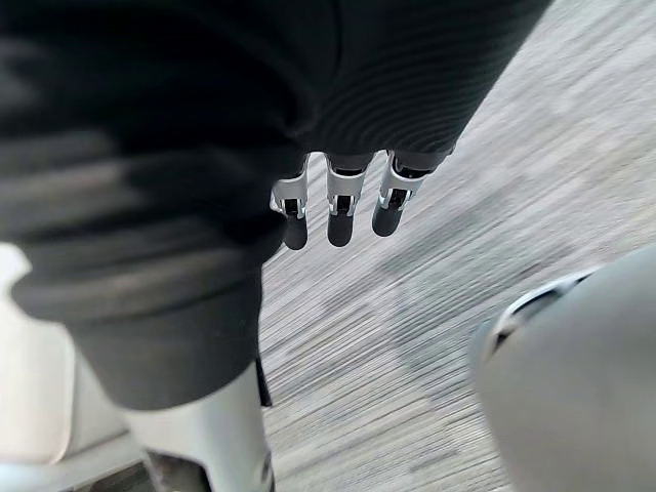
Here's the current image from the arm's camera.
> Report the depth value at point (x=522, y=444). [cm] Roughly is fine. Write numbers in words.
Twenty centimetres.
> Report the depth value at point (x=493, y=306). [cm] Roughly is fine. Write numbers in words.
Fifty-one centimetres.
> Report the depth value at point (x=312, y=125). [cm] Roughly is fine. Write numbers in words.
Six centimetres.
